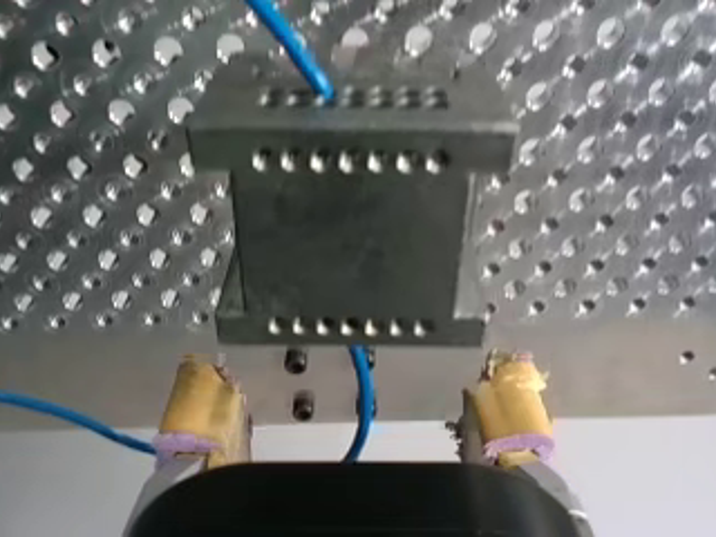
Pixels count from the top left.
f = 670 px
Which one is more distant from the lens: the dark holder at pixel (x=347, y=240) or point (x=137, y=157)?
point (x=137, y=157)
Point (x=394, y=372) is how far from the camera? [m]
0.302m
Find the depth of point (x=146, y=57). [m]
0.221m
How far away does point (x=679, y=115) sit from the point where this was shot? [m]
0.234m
How far back from the lens is point (x=430, y=365)? [m]
0.300m
between point (x=168, y=159) and point (x=77, y=316) which is further from camera
point (x=77, y=316)
For the log: distance between point (x=168, y=159) and the dark holder at pixel (x=347, y=240)? [m]
0.155m
